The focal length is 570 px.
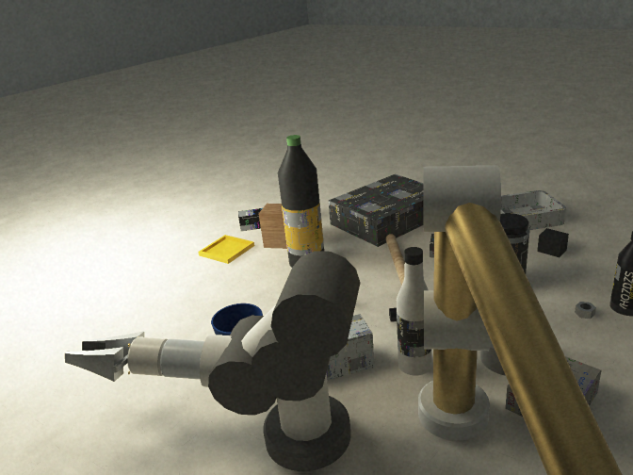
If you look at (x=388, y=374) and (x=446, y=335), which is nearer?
(x=446, y=335)

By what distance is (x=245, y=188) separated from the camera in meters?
1.84

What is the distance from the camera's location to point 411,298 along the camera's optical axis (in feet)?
3.02

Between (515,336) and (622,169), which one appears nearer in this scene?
(515,336)

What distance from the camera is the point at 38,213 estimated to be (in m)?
1.80

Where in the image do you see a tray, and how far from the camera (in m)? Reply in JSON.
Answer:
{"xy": [535, 204], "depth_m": 1.534}

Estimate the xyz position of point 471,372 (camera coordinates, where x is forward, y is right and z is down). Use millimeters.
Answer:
(823, 226, 198)

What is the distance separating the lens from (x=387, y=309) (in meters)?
1.17

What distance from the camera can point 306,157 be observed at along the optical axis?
125.0 centimetres

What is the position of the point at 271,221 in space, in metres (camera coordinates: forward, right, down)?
(1.420, -0.111, -0.041)

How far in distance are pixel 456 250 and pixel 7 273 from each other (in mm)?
1234

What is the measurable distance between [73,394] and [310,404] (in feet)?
1.58

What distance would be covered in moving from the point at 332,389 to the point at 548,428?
48.2cm

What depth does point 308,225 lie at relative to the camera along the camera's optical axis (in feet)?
4.23

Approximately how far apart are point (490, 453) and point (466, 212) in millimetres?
388

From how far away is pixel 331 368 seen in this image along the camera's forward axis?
0.99 metres

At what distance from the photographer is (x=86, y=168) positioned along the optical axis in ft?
7.08

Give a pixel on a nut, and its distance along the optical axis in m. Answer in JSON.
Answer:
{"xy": [585, 310], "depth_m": 1.076}

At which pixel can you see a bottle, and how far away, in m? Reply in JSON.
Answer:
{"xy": [632, 275], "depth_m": 1.037}

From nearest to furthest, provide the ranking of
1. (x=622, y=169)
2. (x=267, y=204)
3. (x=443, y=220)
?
(x=443, y=220)
(x=267, y=204)
(x=622, y=169)
